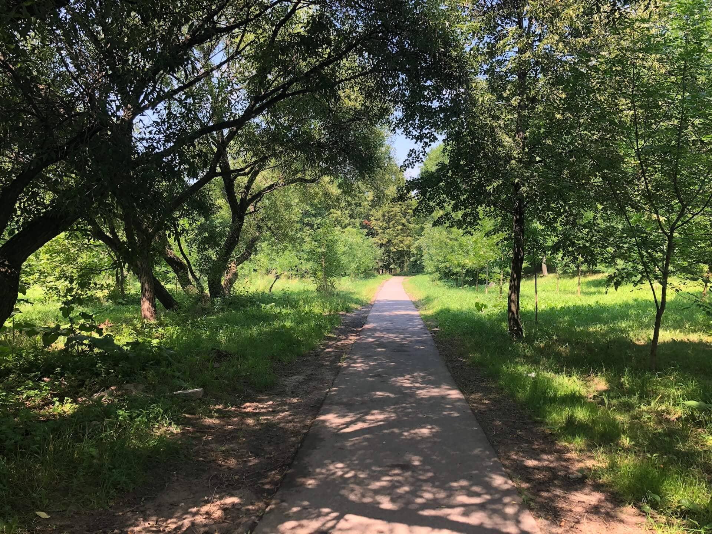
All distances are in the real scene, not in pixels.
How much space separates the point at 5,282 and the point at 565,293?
23441 millimetres

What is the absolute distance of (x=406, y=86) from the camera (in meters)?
7.19

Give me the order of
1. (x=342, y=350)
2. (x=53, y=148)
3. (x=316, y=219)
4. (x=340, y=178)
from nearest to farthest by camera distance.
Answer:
(x=53, y=148) → (x=342, y=350) → (x=340, y=178) → (x=316, y=219)

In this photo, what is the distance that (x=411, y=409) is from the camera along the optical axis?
17.1ft

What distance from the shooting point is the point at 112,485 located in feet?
10.6

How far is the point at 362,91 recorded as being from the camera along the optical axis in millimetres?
8430

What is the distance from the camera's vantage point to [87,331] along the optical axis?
531 cm

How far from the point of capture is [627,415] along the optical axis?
4680 millimetres

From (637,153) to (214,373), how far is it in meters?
7.03

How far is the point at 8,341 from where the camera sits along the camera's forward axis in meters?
5.89

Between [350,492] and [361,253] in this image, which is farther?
[361,253]

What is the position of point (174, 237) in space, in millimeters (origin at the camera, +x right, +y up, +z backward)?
(-2542, 413, -5617)

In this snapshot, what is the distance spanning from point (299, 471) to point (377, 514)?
0.97 m

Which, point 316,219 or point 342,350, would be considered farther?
point 316,219

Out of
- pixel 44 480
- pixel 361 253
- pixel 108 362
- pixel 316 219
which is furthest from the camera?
pixel 361 253

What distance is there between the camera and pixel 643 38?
226 inches

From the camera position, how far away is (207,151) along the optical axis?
7.92 meters

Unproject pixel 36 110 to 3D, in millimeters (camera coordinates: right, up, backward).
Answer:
(-3239, 1583, -4062)

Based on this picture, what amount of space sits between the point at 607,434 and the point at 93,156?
236 inches

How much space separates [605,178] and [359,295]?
1769 centimetres

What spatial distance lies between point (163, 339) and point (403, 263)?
70963 millimetres

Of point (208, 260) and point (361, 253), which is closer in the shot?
point (208, 260)

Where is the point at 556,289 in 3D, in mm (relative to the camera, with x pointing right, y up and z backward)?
(11919, -1310, -23812)
